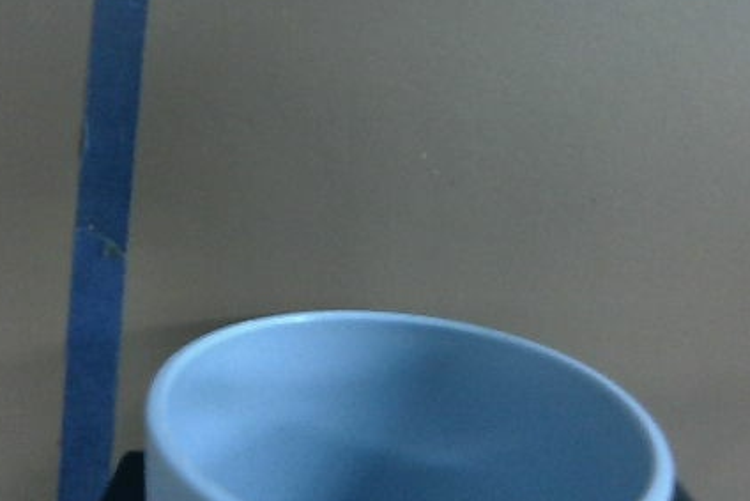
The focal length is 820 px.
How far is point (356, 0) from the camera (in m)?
0.166
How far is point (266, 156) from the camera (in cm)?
16.5
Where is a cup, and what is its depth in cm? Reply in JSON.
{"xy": [342, 454], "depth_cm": 15.0}
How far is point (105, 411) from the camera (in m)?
0.162
